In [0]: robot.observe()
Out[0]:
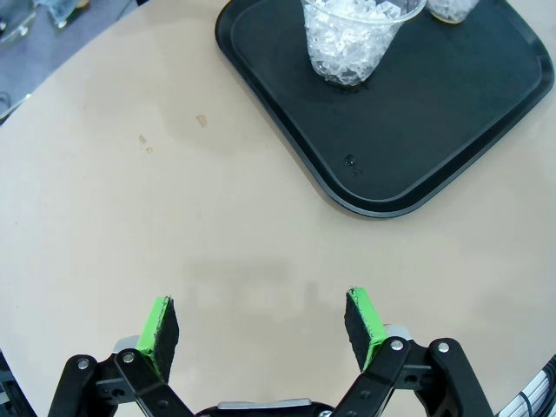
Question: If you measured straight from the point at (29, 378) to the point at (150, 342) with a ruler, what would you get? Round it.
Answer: 12 in.

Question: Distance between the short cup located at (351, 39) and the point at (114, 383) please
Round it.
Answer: 9 in.

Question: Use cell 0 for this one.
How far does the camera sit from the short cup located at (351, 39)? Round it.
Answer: 7 in.

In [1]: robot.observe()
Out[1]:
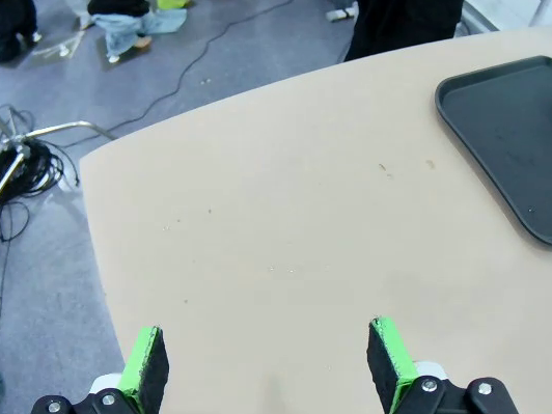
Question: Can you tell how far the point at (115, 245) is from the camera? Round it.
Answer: 14 in.

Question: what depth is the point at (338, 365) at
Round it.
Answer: 12 in.

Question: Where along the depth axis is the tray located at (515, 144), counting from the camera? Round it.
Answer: 16 in.

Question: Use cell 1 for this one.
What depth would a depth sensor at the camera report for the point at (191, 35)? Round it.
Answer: 75 in.

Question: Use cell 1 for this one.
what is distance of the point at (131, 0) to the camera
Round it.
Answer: 63 in.

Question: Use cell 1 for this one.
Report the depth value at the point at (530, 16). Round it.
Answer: 59 in.

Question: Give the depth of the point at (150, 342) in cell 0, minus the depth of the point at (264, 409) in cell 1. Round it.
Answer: -7 in.

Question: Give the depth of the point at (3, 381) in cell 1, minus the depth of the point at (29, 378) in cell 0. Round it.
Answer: 32 in.

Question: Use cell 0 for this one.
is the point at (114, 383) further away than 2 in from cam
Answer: Yes.

